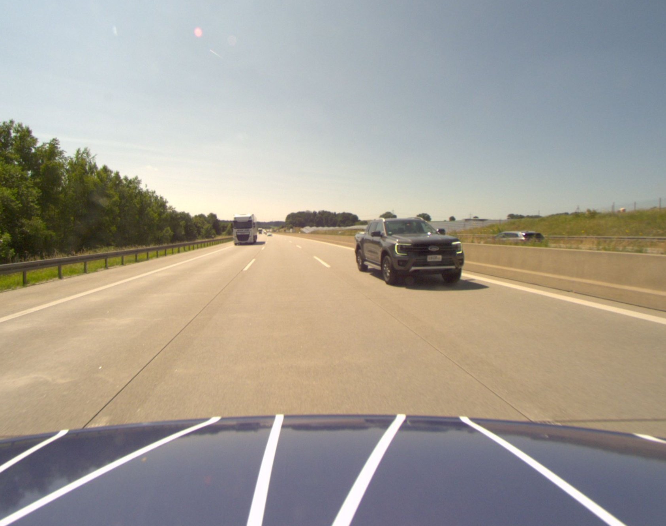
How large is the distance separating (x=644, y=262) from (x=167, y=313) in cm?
913

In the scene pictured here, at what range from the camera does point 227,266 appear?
16920 millimetres

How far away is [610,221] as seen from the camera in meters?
39.8

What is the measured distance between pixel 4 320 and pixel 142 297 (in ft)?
9.88

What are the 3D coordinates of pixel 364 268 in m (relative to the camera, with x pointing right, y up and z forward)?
(1.12, -0.17, 15.41)

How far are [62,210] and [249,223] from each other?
68.7 feet

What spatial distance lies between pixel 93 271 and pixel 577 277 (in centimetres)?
1840

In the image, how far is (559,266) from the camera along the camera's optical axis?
9090 mm

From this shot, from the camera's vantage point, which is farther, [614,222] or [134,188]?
[134,188]

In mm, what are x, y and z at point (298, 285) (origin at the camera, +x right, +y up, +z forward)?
(-1167, -661, 10975)

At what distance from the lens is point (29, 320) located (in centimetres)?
672

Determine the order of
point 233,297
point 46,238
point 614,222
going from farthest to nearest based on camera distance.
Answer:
point 614,222
point 46,238
point 233,297

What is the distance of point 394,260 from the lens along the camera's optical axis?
565 inches

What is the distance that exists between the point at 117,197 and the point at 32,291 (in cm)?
4044

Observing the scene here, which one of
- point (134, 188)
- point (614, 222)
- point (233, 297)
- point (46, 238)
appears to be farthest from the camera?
point (134, 188)

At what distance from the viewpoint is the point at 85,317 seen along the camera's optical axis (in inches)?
274

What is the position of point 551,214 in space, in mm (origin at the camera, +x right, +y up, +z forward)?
(27783, 6577, 51538)

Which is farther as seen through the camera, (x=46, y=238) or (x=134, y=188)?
(x=134, y=188)

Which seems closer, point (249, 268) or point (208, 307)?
point (208, 307)

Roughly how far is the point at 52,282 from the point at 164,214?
62205 mm

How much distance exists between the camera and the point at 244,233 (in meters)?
43.7

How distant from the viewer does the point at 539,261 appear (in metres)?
9.73

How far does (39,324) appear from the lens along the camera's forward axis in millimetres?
6379
